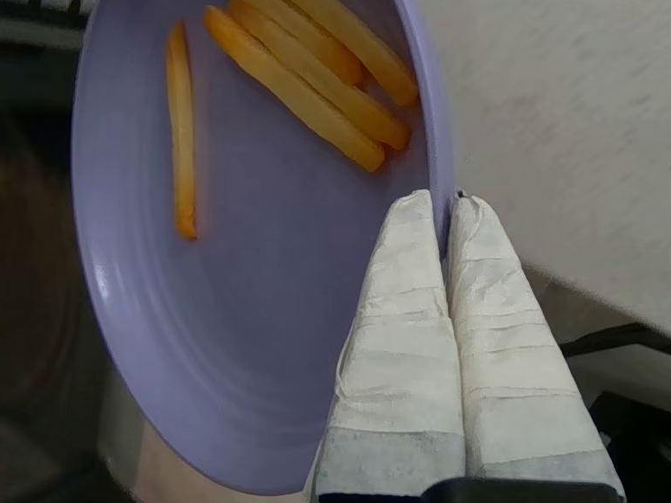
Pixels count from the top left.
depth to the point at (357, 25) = 6.6 in
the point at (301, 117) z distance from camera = 7.3 in
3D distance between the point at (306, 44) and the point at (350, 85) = 0.8 in
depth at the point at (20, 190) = 17.0 in
